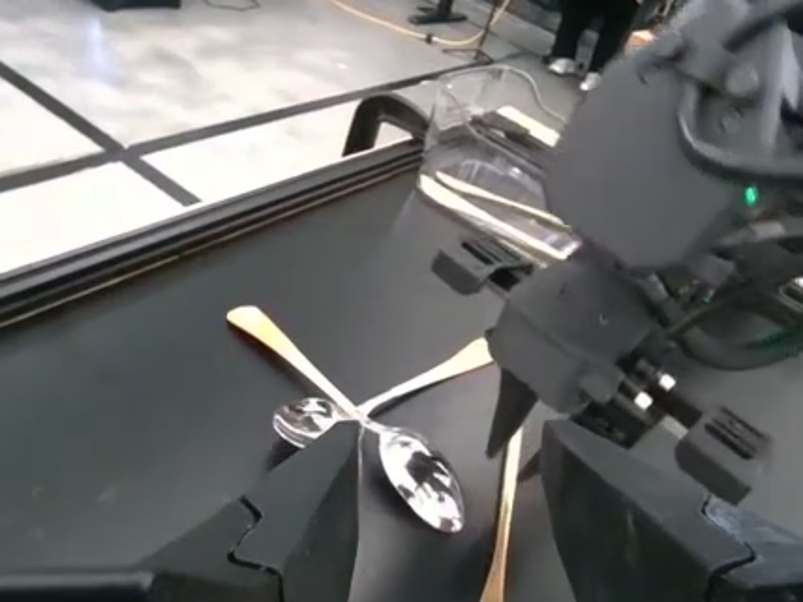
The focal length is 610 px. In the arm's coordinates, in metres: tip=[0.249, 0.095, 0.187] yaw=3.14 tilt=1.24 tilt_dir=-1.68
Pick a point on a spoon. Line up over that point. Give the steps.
Spoon: at (419, 471)
Spot straight below the gripper: below the image
Offset right in the image ≈ 0.059 m
Offset up in the image ≈ 0.144 m
Image right, in the arm's axes = (cos(yaw), sin(yaw)) = (cos(3.14), sin(3.14)) = (-1.000, 0.002)
Image up, in the arm's axes = (-sin(yaw), cos(yaw)) = (-0.002, -1.000)
Move = offset right * image right + offset up * image up = 0.059 * (-1.000, 0.002) + 0.144 * (-0.002, -1.000) = (-0.059, -0.144) m
Target = tip + move = (0.249, 0.095) + (-0.059, -0.144) = (0.190, -0.049) m
Distance to move = sqrt((-0.059)^2 + (-0.144)^2) = 0.156 m
Already lined up (within 0.02 m)? 0.156 >= 0.02, so no
